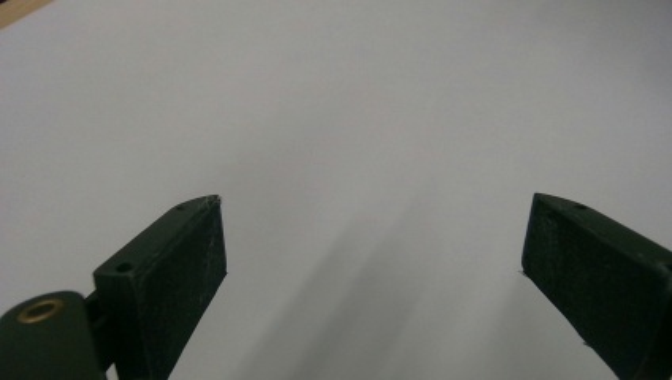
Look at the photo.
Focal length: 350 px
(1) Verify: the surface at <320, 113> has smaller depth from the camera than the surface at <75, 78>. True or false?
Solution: True
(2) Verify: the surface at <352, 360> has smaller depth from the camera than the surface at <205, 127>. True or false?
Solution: True
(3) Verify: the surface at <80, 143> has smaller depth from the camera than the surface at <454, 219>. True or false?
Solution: False
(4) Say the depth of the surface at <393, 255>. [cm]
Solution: 14.9
